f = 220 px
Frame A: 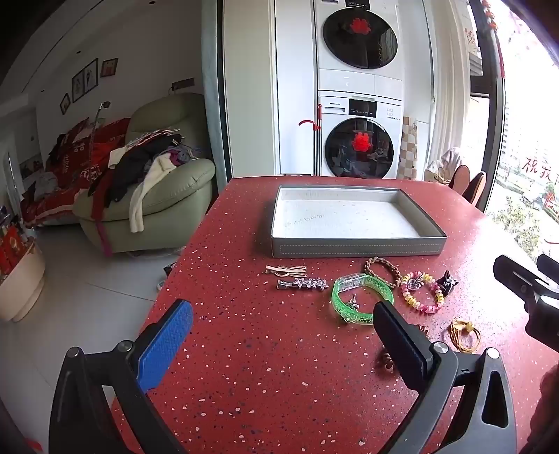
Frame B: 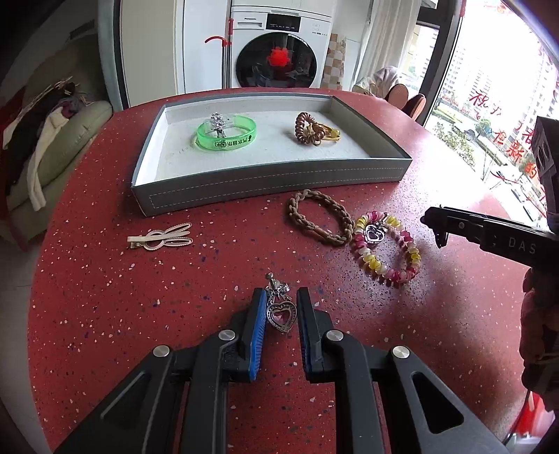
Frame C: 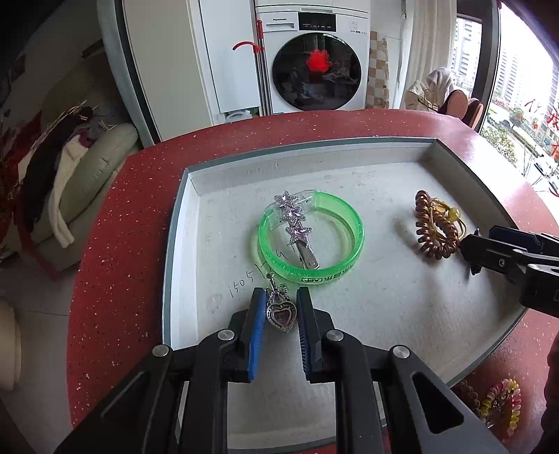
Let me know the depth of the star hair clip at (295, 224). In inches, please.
5.8 inches.
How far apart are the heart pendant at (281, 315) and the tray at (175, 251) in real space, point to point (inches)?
3.1 inches.
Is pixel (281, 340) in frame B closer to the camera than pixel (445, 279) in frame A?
Yes.
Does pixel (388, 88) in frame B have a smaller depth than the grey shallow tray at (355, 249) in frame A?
No.
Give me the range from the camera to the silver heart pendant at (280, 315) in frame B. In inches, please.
5.0 inches.
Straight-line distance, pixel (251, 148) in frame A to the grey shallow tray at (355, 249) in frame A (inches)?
39.8 inches.
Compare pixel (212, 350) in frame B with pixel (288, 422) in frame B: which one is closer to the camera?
Pixel (212, 350) in frame B.
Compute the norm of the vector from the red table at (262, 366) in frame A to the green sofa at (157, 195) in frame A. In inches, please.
39.1 inches.
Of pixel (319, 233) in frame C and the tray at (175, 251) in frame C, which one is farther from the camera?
Pixel (319, 233) in frame C.
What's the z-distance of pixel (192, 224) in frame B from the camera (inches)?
6.5 inches.
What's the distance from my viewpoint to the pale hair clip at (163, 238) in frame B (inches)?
5.9 inches.
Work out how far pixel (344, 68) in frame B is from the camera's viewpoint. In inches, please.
43.2 inches.
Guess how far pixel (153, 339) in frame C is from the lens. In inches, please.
4.8 inches.
